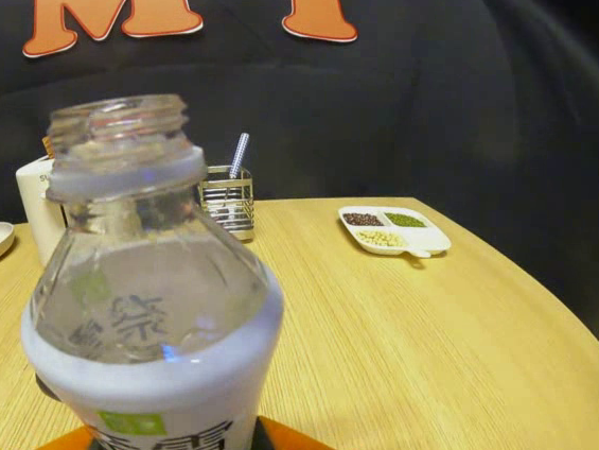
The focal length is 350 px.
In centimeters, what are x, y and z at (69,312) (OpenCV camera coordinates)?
(-4.6, 2.0, 5.7)

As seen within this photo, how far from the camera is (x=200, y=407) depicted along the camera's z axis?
0.199 ft

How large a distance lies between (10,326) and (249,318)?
0.313 meters

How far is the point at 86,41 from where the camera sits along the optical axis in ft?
1.548

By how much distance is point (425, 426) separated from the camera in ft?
0.612

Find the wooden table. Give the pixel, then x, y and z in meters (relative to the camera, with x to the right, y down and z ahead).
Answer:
(428,365), at (0.111, 0.116, 0.242)

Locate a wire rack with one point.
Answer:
[230,203]

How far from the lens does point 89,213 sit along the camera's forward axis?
6.0cm

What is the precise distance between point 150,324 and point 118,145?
4.1cm

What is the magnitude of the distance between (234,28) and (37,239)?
52.5 cm

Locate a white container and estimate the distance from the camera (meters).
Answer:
[36, 206], 0.305 meters

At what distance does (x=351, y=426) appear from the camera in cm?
18.4

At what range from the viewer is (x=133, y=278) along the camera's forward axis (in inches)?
2.44

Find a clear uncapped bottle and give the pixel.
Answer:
(153, 312)

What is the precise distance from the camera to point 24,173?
0.963 ft

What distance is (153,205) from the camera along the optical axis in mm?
65

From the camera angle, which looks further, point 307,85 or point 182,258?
point 307,85

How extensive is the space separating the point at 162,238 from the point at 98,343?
0.028 metres

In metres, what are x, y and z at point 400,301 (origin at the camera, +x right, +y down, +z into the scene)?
(0.103, 0.080, 0.327)

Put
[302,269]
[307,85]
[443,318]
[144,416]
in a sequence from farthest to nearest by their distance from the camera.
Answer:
[307,85] > [302,269] > [443,318] > [144,416]

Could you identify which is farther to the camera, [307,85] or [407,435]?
[307,85]
